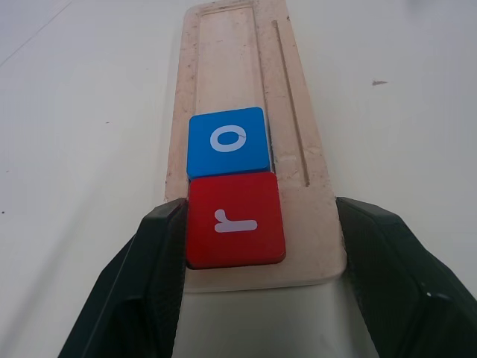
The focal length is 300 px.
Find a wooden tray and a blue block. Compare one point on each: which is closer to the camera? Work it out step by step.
Wooden tray: at (239, 61), depth ~ 15.4 cm
Blue block: at (227, 141), depth ~ 11.5 cm
Depths: 11.5 < 15.4
Closer to the camera: blue block
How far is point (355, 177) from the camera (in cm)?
10.6
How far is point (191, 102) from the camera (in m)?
0.141
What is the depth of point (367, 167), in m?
0.108
